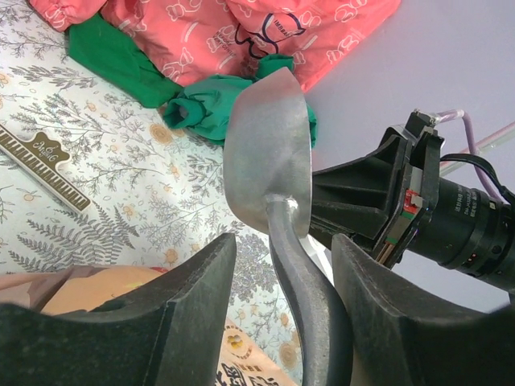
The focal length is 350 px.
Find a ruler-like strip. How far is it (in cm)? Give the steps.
Location: (37, 154)
Edge pixels: (20, 165), (45, 135)
Size in the image = sqrt((45 - 20)**2 + (165 - 135)**2) = 39 px
Real size ~ 4.2 cm
Distance = focal length * real size / size in the image = 350 * 4.2 / 39 = 37.7 cm
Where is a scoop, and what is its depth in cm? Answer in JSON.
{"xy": [266, 150], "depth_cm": 15.5}
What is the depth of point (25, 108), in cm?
40.5
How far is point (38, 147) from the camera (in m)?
0.377
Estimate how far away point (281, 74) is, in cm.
17.8
